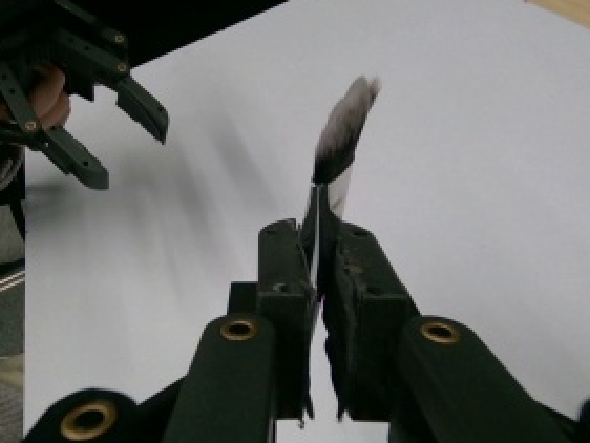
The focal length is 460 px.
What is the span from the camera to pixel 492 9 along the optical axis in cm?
44.3

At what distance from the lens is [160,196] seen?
0.381 metres

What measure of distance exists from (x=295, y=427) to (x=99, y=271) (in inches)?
7.64

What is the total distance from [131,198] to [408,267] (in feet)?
0.785

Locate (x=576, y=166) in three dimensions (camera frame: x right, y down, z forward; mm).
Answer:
(182, -35, 306)

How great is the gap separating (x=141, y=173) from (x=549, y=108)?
0.332 metres

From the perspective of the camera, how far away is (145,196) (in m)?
0.385

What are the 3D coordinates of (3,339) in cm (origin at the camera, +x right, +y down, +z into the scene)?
(-77.2, 31.2, 115.2)

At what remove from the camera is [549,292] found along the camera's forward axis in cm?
25.7

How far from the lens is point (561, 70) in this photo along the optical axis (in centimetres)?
36.8

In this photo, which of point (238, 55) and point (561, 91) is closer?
point (561, 91)

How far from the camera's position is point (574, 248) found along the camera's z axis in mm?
270

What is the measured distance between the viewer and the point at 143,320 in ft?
0.998

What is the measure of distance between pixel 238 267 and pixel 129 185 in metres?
0.151

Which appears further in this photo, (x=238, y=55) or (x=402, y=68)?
(x=238, y=55)

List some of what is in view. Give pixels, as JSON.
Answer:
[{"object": "brush", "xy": [343, 129]}]

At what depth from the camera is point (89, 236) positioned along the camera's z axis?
1.213 feet

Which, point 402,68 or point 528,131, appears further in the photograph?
point 402,68
